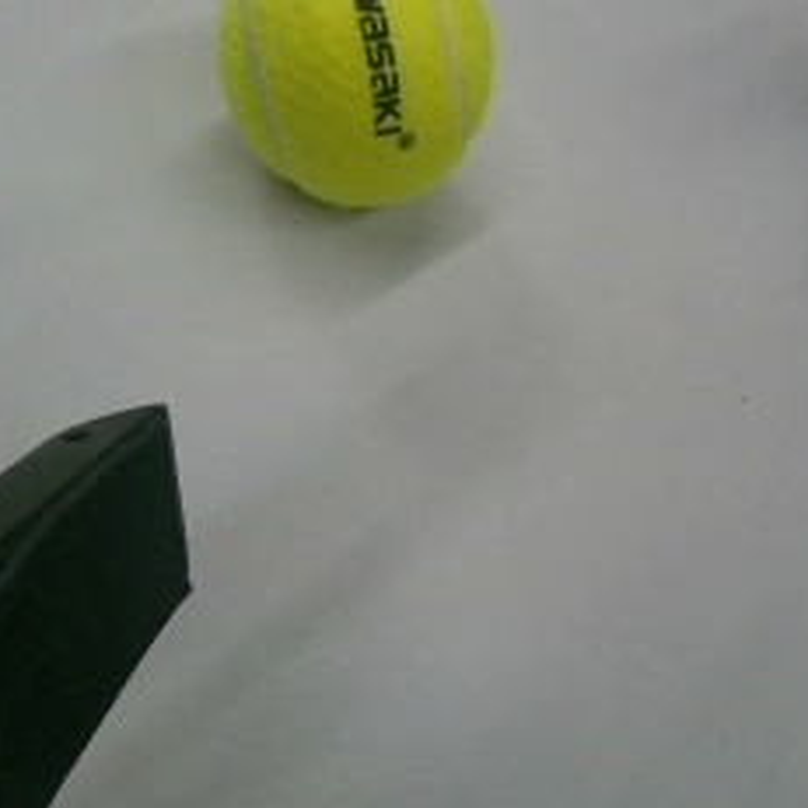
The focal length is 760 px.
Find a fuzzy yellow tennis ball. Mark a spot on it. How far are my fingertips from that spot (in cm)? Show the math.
Where the fingertips would meet: pixel (543, 433), depth ~ 11.2 cm
Fuzzy yellow tennis ball: pixel (355, 78), depth ~ 15.8 cm
Ahead = object depth - fingertip depth = 15.8 - 11.2 = 4.6 cm
Right of the fingertips ~ -3.5 cm
Down from the fingertips ~ -7.3 cm
Straight-line distance = sqrt(ahead**2 + right**2 + down**2) = sqrt(4.6**2 + (-3.5)**2 + (-7.3)**2) = 9.3 cm
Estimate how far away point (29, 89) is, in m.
0.193
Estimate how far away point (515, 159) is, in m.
0.238
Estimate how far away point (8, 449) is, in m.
0.154
